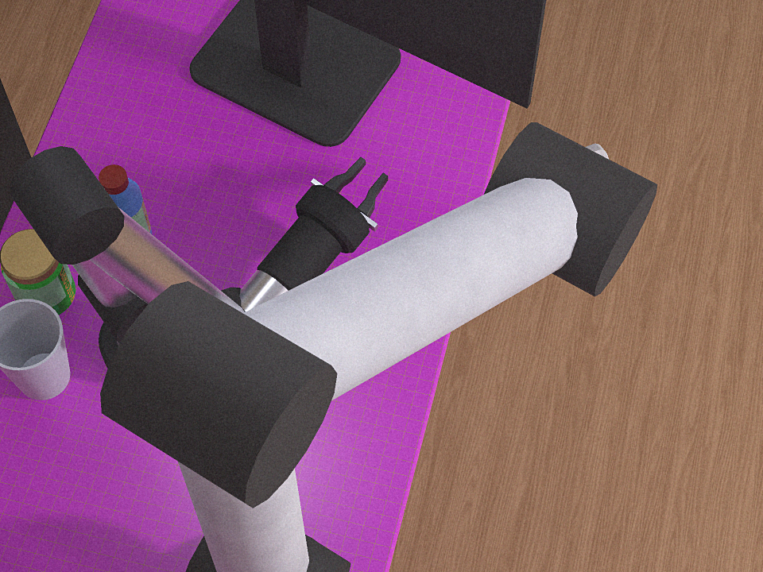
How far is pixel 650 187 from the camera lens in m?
1.228

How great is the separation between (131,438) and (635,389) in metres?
1.191

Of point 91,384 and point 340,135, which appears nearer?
point 91,384

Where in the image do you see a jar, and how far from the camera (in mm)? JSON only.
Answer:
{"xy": [36, 272], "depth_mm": 1540}

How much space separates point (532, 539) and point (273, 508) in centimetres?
134.8

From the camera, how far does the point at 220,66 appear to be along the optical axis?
177.0 cm

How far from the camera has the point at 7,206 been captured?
2.482m

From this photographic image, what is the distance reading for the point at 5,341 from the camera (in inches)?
60.74

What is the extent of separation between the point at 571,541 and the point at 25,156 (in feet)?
3.710

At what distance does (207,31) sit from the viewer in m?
1.807

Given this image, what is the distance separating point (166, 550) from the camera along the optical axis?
1.498 metres

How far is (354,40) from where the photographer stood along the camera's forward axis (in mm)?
1787

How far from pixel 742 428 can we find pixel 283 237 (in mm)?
1200

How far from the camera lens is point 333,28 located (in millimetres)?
1796

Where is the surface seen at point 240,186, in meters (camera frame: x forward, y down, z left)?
(1.702, -0.116, 0.164)

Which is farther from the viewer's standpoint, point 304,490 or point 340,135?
point 340,135

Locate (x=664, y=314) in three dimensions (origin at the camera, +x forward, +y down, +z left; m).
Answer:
(2.583, 0.051, -0.500)

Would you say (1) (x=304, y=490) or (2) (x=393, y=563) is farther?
(2) (x=393, y=563)
